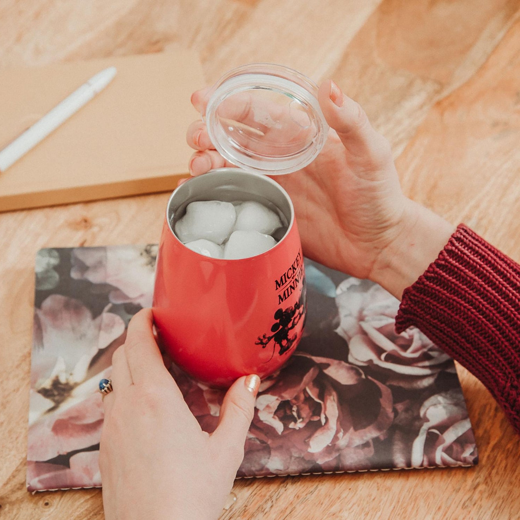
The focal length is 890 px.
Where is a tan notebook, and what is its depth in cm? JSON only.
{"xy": [84, 141], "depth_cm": 67.9}
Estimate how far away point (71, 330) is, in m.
0.589
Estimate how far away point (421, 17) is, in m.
0.821
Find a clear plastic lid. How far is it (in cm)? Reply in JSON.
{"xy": [267, 118], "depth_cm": 56.7}
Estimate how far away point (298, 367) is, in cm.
57.1
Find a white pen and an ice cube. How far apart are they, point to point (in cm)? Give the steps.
White pen: pixel (47, 125), depth ≈ 67.5 cm
Ice cube: pixel (206, 222), depth ≈ 51.9 cm
Offset in the image plane ≈ 14.5 cm
Depth offset = 67.5 − 51.9 = 15.6 cm
Total distance = √(offset in the image plane² + depth offset²) = √(14.5² + 15.6²) = 21.3 cm
